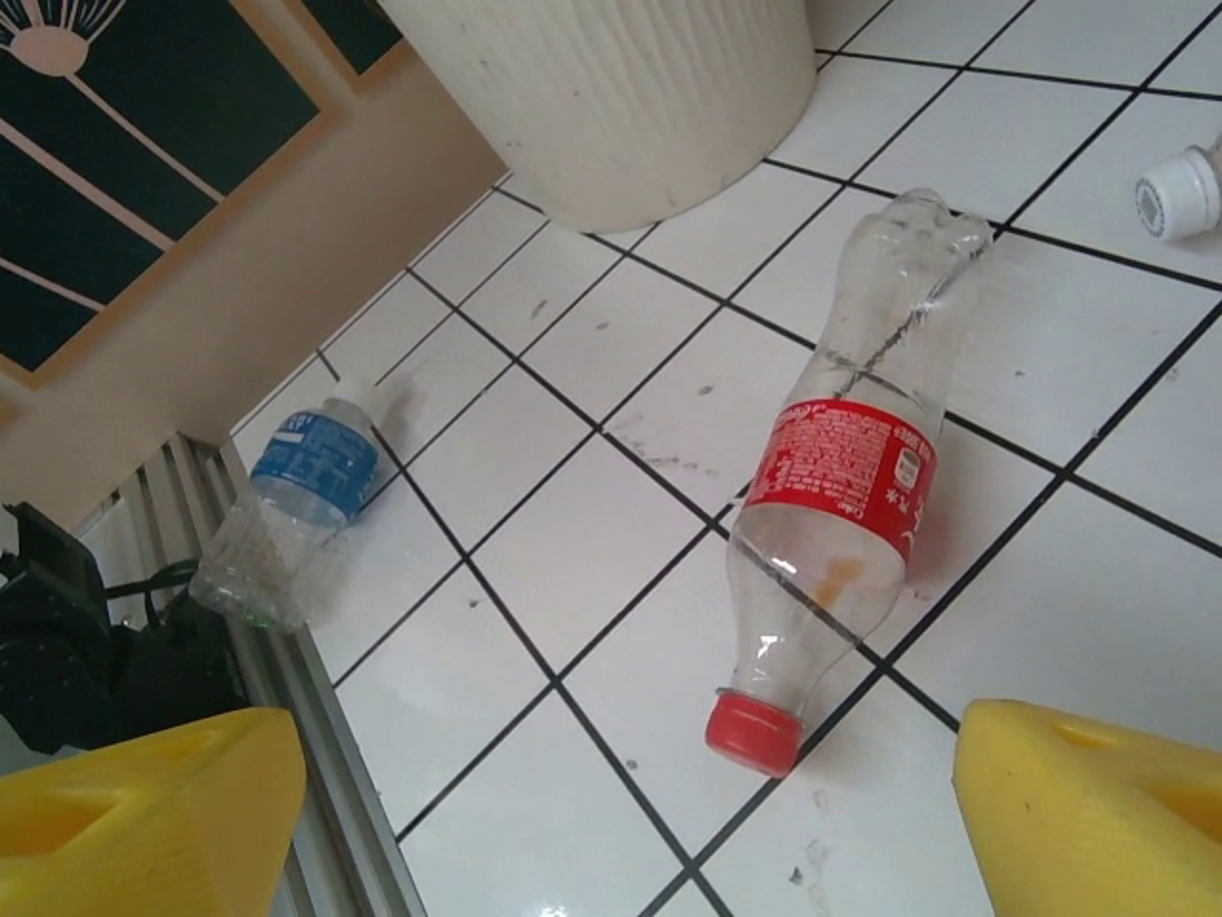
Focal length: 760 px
Input: With image x growing to the right, if the target is the red-label bottle @ 842,516 and the gripper is at the small blue-label bottle @ 294,501, is the error (target x minus gripper x) negative or positive?
Output: positive
Input: Which of the image's two halves, left or right, should you print if you want the small blue-label bottle @ 294,501 in the print?
Output: left
Input: If the small blue-label bottle @ 294,501 were put where the red-label bottle @ 842,516 is and the red-label bottle @ 842,516 where the small blue-label bottle @ 294,501 is, would the red-label bottle @ 842,516 be moving toward the camera?
Output: no
